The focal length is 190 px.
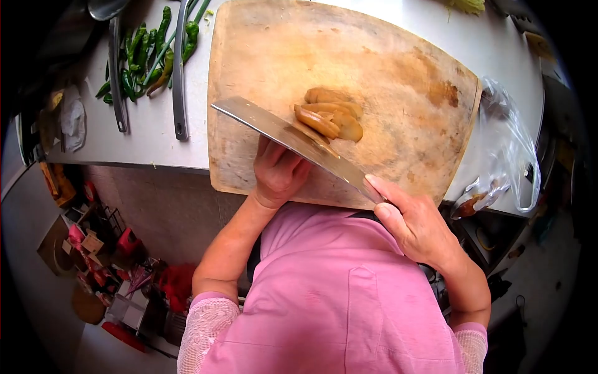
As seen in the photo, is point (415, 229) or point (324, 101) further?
point (324, 101)

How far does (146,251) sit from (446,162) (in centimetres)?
288.1

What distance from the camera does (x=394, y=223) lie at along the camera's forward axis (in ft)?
0.547

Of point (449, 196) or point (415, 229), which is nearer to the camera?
point (415, 229)

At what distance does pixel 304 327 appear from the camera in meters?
0.153

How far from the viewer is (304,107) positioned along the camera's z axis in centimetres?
22.2

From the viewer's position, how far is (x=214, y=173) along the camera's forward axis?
295 millimetres

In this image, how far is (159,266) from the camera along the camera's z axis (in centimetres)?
196.9

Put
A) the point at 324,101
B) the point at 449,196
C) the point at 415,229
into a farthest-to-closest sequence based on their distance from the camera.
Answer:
the point at 449,196 > the point at 324,101 > the point at 415,229

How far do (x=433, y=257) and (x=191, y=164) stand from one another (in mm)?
391

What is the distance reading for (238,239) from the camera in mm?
278

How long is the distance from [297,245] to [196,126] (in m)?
0.259

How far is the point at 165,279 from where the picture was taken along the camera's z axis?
65.39 inches

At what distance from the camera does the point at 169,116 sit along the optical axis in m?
0.260

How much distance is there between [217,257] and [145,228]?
205.9cm

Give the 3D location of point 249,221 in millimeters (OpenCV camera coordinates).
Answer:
(-65, 39, 275)

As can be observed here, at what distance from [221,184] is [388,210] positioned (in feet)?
0.848

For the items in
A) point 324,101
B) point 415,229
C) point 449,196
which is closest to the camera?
point 415,229

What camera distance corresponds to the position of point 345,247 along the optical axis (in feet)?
0.811

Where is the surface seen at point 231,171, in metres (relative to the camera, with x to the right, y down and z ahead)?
(-0.100, -0.038, 0.293)

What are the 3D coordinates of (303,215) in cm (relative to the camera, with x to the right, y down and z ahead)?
(1.8, 4.0, 37.8)

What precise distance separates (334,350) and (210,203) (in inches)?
56.81
